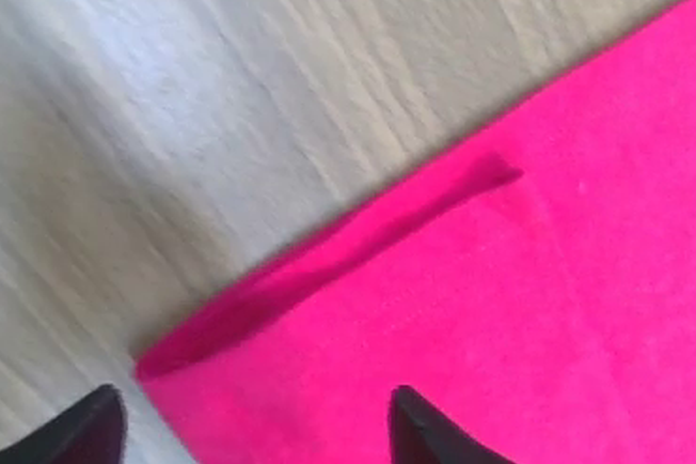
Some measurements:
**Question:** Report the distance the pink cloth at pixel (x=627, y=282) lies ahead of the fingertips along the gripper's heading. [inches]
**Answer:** 2.8 inches.

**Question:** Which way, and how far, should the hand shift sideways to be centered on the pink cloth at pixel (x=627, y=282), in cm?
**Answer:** Right by 11.4 centimeters.

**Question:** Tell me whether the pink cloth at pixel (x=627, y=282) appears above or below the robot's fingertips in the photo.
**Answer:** Above.

